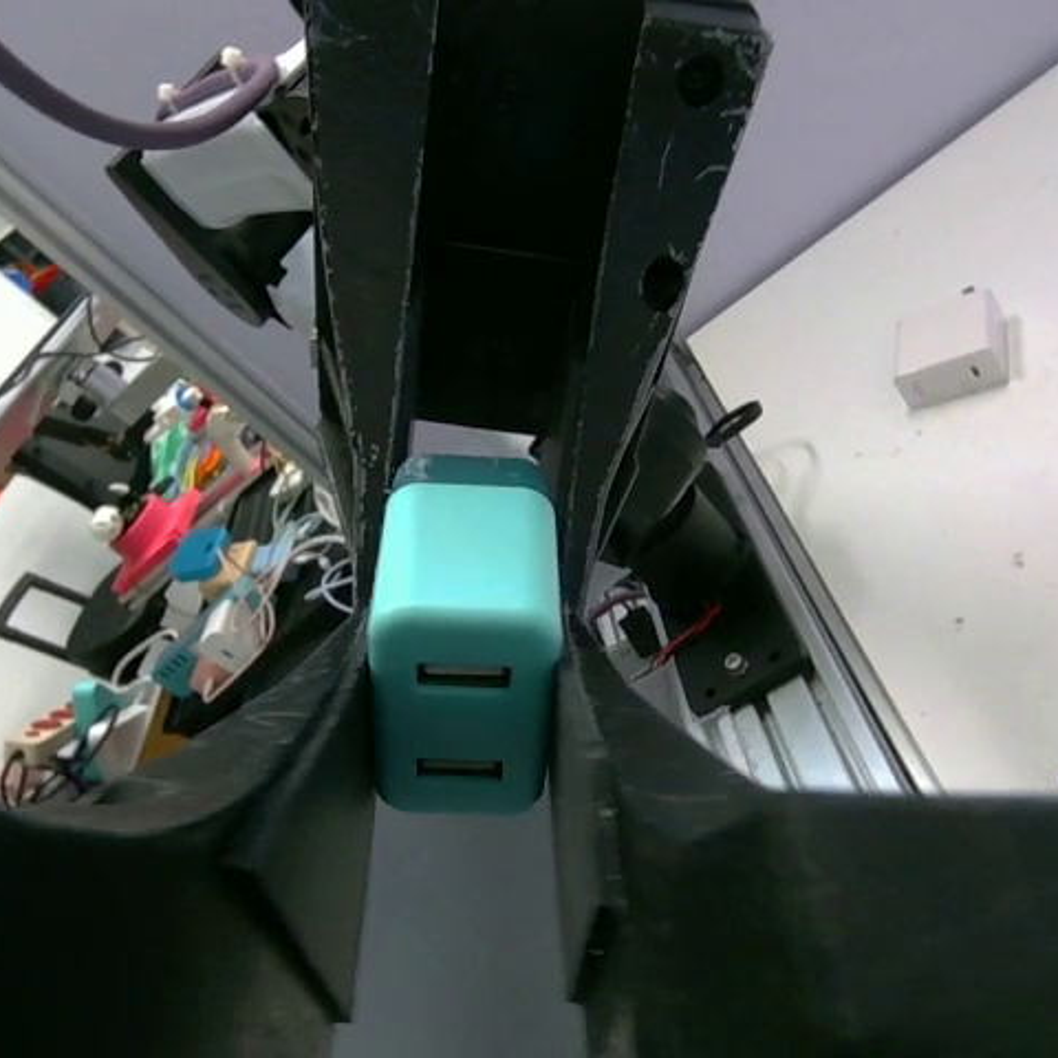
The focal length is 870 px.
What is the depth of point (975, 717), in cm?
37.9
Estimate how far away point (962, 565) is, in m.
0.43
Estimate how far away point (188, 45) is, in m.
0.60
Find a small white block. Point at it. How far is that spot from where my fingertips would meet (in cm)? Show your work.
Where the fingertips would meet: at (467, 632), depth ~ 14.9 cm
Small white block: at (951, 347), depth ~ 49.3 cm
Forward = object depth - fingertip depth = 49.3 - 14.9 = 34.4 cm
Right of the fingertips ~ 26.5 cm
Down from the fingertips ~ -12.1 cm
Distance = sqrt(forward**2 + right**2 + down**2) = sqrt(34.4**2 + 26.5**2 + (-12.1)**2) = 45.1 cm
